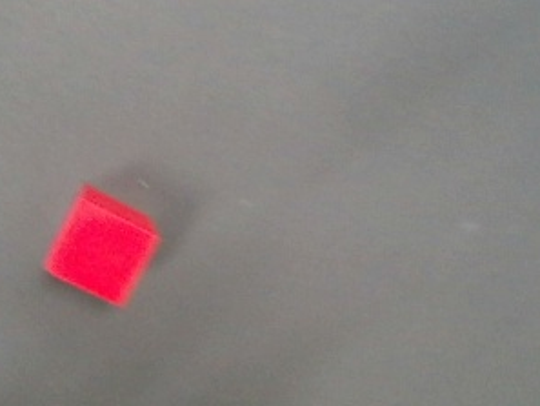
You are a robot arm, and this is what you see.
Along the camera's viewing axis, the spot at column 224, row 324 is 13.2 inches out.
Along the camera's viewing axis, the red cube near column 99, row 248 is 10.9 inches out.
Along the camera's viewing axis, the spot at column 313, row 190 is 13.2 inches out.
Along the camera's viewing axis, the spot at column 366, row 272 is 13.7 inches out.
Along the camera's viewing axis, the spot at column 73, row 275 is 10.9 inches out.
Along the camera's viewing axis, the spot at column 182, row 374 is 13.2 inches out.
